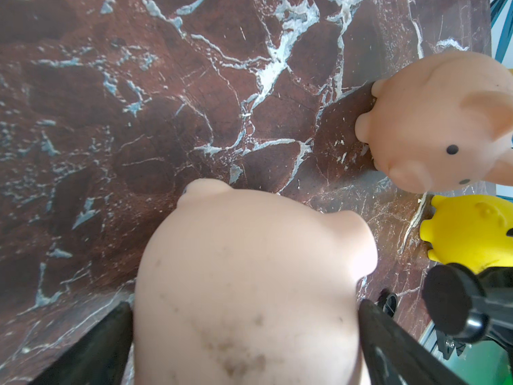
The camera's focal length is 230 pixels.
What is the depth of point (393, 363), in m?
0.071
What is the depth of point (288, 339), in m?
0.067
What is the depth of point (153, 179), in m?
0.139
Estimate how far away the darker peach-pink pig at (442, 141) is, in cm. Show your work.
True size ~ 10.9 cm
Edges: (437, 54), (446, 191)
Size in the image = sqrt((446 - 437)**2 + (191 - 54)**2) = 137 px
Distance from the camera = focal length * true size / size in the image = 230 * 10.9 / 137 = 18.3 cm
